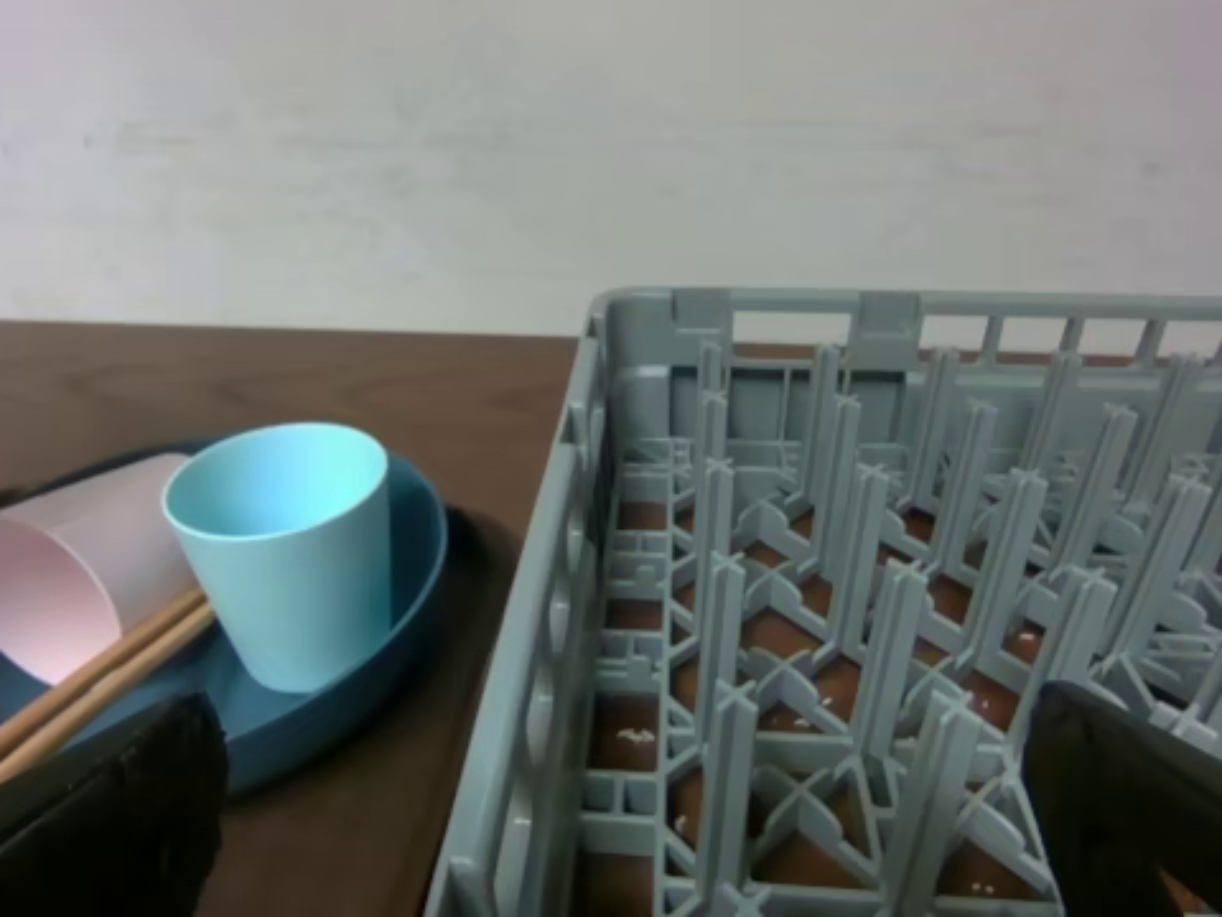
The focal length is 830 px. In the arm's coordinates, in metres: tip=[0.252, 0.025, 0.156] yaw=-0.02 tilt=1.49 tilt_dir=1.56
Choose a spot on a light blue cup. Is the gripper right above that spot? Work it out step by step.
Light blue cup: pixel (276, 495)
Where the gripper would land: below the picture
Gap right in the picture ≈ -0.132 m
Gap up in the picture ≈ 0.200 m
Picture right, in the arm's axes = (cos(yaw), sin(yaw)) = (cos(-0.02), sin(-0.02)) = (1.000, -0.020)
Picture up, in the arm's axes = (-sin(yaw), cos(yaw)) = (0.020, 1.000)
Move = gap right · picture right + gap up · picture up = -0.132 · (1.000, -0.020) + 0.200 · (0.020, 1.000) = (-0.128, 0.203) m
New position = tip + move = (0.252, 0.025) + (-0.128, 0.203) = (0.124, 0.228) m
Distance to move = √((-0.128)² + 0.203²) = 0.240 m
Lined up (within 0.02 m)? 0.240 ≥ 0.02, so no
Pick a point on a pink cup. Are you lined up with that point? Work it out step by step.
Pink cup: pixel (72, 564)
Where the gripper would land: below the picture
Gap right in the picture ≈ -0.195 m
Gap up in the picture ≈ 0.168 m
Picture right, in the arm's axes = (cos(yaw), sin(yaw)) = (cos(-0.02), sin(-0.02)) = (1.000, -0.020)
Picture up, in the arm's axes = (-sin(yaw), cos(yaw)) = (0.020, 1.000)
Move = gap right · picture right + gap up · picture up = -0.195 · (1.000, -0.020) + 0.168 · (0.020, 1.000) = (-0.192, 0.172) m
New position = tip + move = (0.252, 0.025) + (-0.192, 0.172) = (0.060, 0.197) m
Distance to move = √((-0.192)² + 0.172²) = 0.258 m
Lined up (within 0.02 m)? 0.258 ≥ 0.02, so no
